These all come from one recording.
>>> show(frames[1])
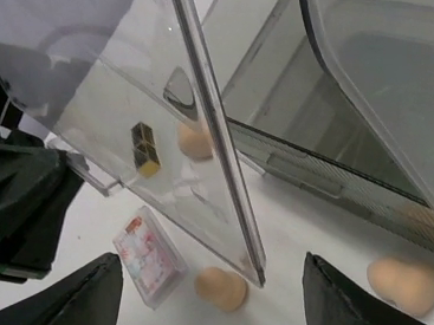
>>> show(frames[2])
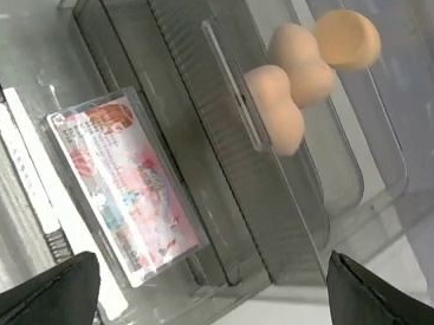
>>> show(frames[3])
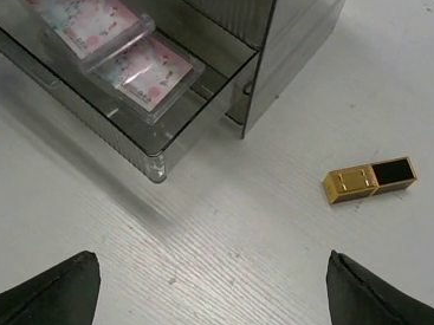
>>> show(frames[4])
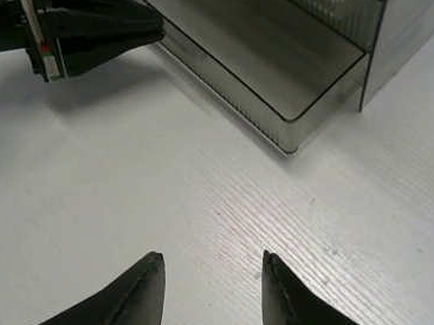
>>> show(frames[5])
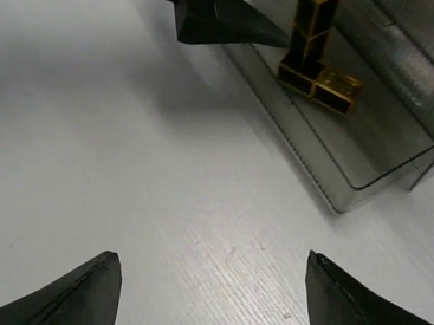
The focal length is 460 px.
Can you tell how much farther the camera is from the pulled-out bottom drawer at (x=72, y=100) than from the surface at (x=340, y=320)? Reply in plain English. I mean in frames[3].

Something like 20.0cm.

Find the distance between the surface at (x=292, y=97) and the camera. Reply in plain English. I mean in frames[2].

I'd estimate 28.5cm.

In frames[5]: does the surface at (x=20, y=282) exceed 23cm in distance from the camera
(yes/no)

yes

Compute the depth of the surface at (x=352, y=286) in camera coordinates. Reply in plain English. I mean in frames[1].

It's about 11.0cm away.

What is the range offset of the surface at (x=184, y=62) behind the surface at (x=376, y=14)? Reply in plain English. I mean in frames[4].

Approximately 11.3cm.

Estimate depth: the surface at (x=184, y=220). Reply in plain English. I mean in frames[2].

30.3cm from the camera.

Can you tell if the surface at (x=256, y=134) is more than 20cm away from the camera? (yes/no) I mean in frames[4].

yes

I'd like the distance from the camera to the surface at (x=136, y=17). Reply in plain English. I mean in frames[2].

The depth is 32.4cm.

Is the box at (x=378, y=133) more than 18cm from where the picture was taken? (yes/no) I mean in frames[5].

yes

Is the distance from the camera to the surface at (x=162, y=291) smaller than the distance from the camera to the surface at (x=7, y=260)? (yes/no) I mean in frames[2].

no

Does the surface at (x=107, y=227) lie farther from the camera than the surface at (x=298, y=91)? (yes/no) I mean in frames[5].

no

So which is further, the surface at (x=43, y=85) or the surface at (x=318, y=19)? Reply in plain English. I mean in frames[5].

That's the surface at (x=43, y=85).

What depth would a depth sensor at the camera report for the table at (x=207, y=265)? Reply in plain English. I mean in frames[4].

Somewhere near 33.1cm.

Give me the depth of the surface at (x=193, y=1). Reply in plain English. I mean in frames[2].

Maybe 25.0cm.

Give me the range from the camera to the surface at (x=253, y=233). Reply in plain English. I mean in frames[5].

The surface at (x=253, y=233) sits about 36.8cm away.

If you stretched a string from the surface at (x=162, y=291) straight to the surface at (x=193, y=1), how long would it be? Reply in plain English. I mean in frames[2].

Straight line: 21.7cm.

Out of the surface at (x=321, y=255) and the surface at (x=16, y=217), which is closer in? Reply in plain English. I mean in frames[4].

It looks like the surface at (x=321, y=255) is nearer.

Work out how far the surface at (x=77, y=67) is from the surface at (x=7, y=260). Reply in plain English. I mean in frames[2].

~15.4cm

